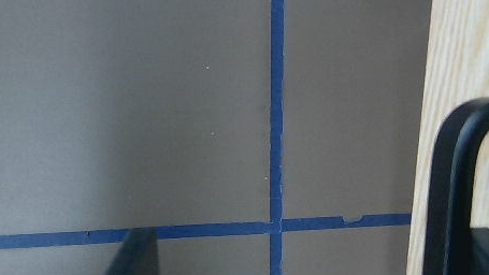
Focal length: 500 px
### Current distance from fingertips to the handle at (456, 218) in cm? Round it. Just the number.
5

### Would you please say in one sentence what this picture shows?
The picture shows a grey surface crossed by blue lines, with a pale wooden piece and a curved black part at the right edge.

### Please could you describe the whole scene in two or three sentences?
A plain grey surface with a few small light specks is divided by two blue lines that cross near the bottom. On the right is a pale wood-grained piece with a rounded black part in front of it, cut off by the edge of the photo. A blurry dark shape also pokes in at the bottom left.

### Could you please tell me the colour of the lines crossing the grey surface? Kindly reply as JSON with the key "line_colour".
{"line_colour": "blue"}

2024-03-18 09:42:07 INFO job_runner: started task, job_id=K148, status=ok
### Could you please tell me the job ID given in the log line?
The job ID is K148.

